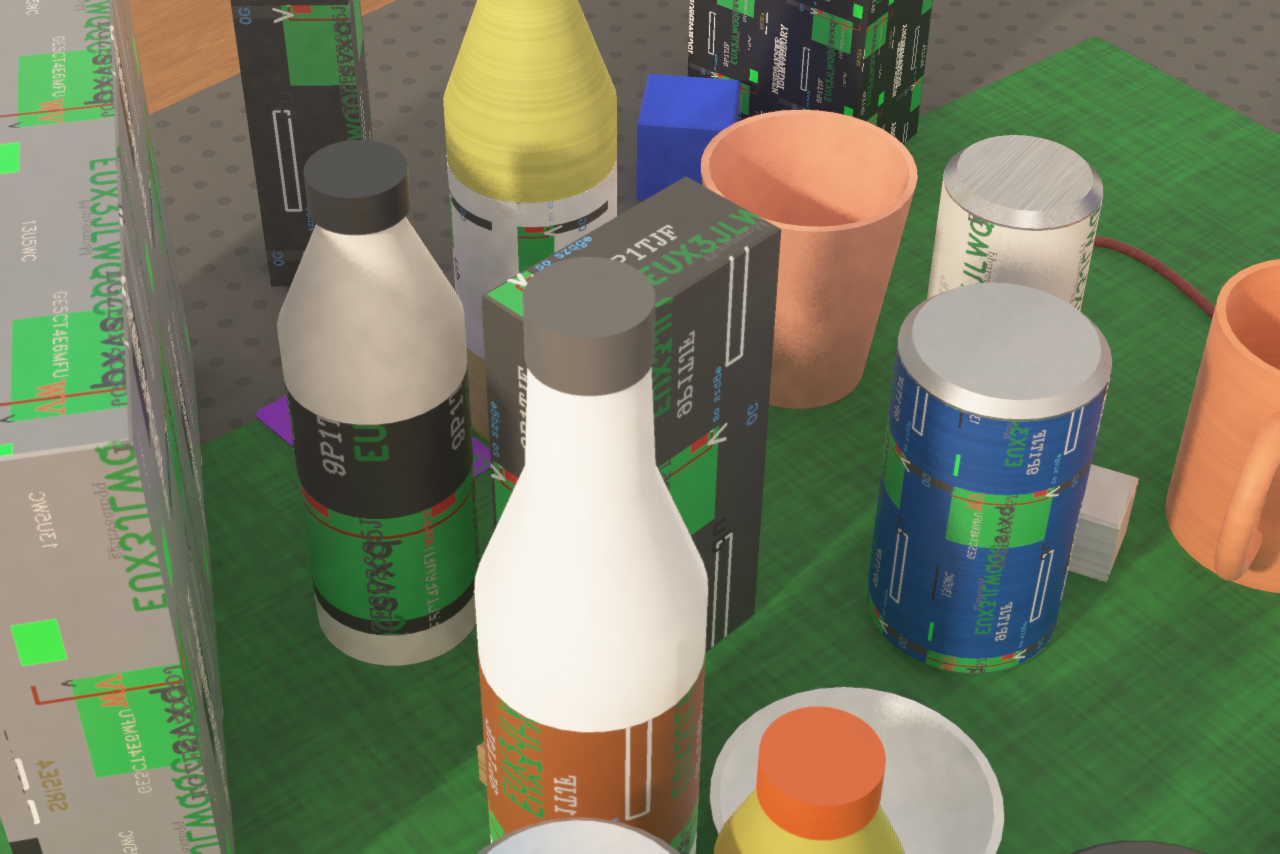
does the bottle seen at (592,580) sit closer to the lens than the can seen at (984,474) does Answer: Yes
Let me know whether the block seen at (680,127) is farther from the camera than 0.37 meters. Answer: Yes
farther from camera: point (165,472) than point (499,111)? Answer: No
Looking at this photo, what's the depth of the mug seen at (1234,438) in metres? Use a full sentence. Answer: The mug seen at (1234,438) appears at a camera distance of 0.670 meters.
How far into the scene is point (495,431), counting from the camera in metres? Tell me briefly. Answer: The distance from the camera to point (495,431) is 0.585 meters.
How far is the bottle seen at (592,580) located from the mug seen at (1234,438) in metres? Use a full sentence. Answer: A string stretched from the bottle seen at (592,580) to the mug seen at (1234,438) would measure 0.291 meters.
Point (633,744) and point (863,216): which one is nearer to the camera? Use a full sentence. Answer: Between point (633,744) and point (863,216), the one closer to the camera is point (633,744).
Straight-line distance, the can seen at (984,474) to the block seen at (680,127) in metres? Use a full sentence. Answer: Measured point to point, the can seen at (984,474) and the block seen at (680,127) are 0.296 meters apart.
